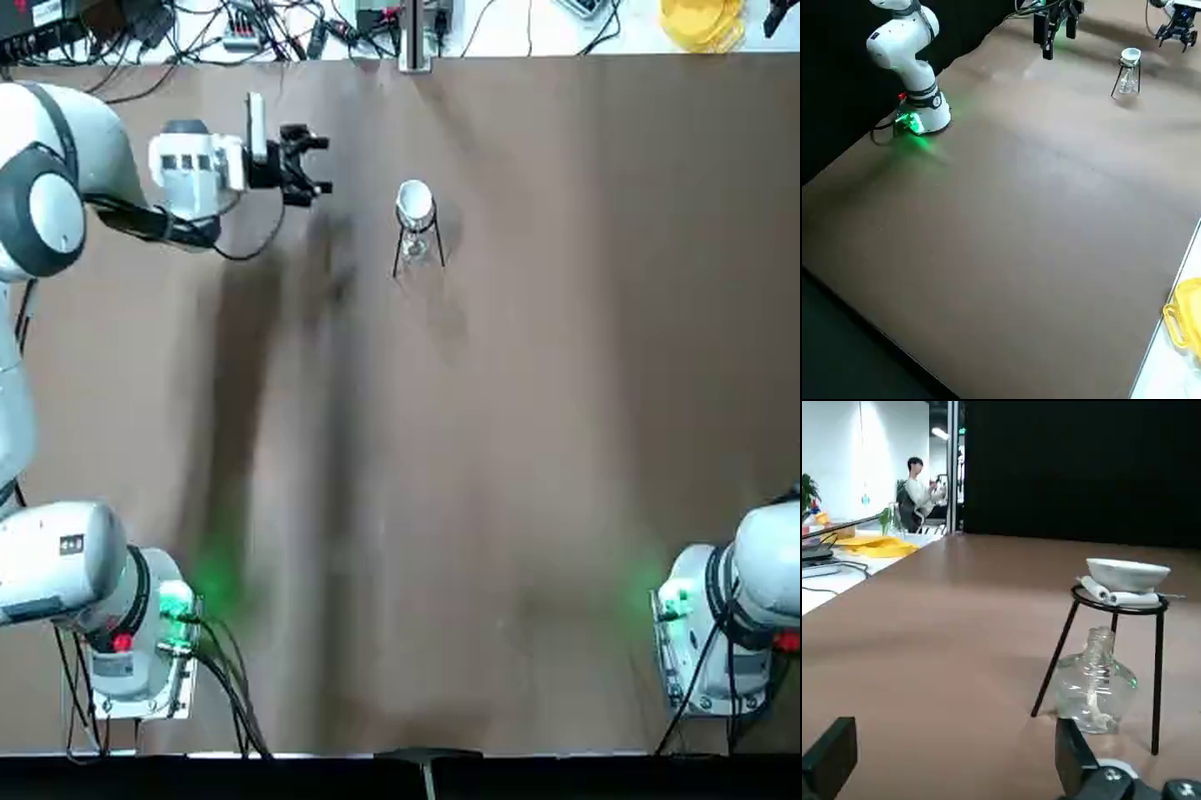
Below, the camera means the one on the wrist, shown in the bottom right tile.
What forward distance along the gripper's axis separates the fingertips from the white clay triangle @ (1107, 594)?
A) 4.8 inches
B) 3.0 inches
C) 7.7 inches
A

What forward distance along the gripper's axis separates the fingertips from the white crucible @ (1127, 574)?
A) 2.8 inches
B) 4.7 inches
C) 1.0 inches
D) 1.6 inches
B

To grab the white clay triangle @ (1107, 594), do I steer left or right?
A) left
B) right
B

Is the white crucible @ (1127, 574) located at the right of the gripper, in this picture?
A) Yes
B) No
A

